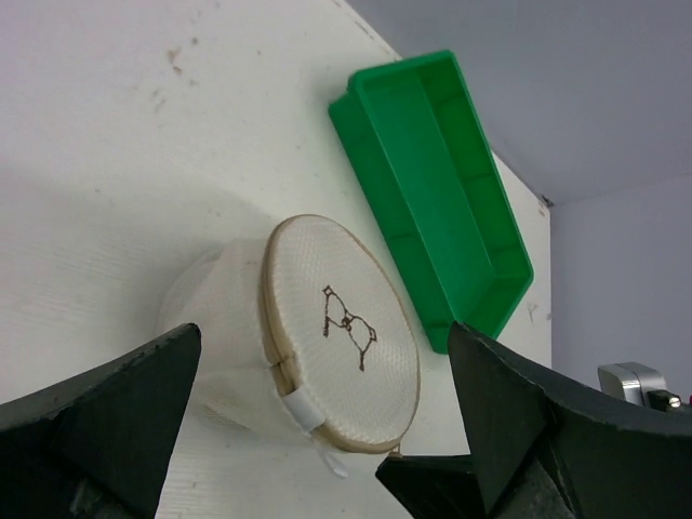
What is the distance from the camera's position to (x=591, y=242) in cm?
89.9

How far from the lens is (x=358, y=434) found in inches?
9.72

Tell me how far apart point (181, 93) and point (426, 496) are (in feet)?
1.190

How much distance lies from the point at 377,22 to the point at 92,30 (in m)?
0.401

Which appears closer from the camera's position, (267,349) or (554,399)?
(554,399)

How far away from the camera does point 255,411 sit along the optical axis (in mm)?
246

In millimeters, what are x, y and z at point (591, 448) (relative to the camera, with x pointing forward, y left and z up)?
(67, -38, -30)

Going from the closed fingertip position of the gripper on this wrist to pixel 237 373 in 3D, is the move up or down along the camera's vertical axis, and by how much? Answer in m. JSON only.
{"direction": "down", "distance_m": 0.038}

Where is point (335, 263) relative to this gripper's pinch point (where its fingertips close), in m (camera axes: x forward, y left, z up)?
(0.136, 0.003, 0.024)

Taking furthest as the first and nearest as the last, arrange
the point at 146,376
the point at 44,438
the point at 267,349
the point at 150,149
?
the point at 150,149 > the point at 267,349 > the point at 146,376 > the point at 44,438

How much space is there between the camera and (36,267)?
27.0 cm

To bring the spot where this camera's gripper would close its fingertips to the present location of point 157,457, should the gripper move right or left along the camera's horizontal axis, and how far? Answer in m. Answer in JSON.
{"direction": "left", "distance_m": 0.045}

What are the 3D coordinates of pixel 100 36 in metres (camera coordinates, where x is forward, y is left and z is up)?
(0.320, 0.194, 0.174)

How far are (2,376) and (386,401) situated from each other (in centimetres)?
23.6

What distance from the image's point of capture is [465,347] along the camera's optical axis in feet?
0.436

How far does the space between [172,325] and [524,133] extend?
0.708 meters

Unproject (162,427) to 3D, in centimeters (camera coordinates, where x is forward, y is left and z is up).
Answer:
(11.7, 5.3, -4.6)

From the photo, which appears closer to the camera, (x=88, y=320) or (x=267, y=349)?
(x=267, y=349)

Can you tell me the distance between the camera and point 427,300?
516 mm

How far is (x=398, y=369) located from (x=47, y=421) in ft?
0.838

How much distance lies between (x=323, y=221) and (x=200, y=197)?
0.132 m

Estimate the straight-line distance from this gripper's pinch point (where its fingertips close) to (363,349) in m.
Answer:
0.136

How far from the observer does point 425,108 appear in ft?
2.065

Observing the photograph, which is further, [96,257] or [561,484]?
[96,257]

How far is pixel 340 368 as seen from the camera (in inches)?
9.91

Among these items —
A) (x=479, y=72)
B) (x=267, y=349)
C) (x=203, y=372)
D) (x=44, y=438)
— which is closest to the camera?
(x=44, y=438)

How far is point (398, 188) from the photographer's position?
1.517 ft
